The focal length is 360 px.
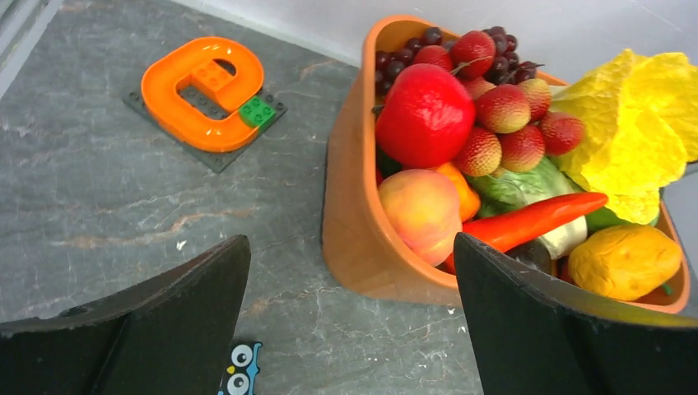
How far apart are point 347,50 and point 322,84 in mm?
83

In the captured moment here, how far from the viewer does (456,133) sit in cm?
25.8

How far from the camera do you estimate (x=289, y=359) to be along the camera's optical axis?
13.39 inches

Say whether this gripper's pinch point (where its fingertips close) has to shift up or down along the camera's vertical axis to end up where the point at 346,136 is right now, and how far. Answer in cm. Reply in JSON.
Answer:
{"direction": "up", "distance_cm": 7.7}

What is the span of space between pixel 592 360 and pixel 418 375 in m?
0.36

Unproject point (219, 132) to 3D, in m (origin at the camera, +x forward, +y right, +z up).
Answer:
(0.381, -0.145, 0.071)

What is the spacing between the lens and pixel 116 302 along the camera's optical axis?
0.08 meters

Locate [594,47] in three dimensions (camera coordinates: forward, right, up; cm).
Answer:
(53.2, 36.3, 22.9)

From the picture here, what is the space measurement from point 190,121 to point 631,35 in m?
0.61

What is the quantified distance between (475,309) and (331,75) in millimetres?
456

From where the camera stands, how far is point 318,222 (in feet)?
1.36

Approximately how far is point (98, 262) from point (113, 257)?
1.2 centimetres

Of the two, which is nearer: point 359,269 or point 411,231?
point 411,231

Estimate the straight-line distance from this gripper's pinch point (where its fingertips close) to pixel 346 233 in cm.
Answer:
16.0

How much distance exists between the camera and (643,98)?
30.2cm

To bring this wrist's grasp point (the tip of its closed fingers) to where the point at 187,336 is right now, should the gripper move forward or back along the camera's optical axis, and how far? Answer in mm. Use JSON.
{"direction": "back", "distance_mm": 56}

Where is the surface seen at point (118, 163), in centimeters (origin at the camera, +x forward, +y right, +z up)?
(35.0, -23.5, 3.5)

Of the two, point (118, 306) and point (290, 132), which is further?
point (290, 132)

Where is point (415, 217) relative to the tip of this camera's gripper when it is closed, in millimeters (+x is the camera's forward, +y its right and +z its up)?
(99, 44, 5)

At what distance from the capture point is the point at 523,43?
53.0cm

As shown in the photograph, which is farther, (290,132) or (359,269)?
(290,132)

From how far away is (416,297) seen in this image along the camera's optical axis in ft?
1.11

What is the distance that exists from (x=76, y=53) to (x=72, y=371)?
450 millimetres

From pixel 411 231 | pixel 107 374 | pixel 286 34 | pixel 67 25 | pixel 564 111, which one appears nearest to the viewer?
pixel 107 374

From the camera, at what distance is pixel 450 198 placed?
0.26 metres

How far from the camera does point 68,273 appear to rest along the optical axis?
29.9 centimetres

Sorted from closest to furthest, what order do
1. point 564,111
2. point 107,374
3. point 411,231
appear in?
1. point 107,374
2. point 411,231
3. point 564,111
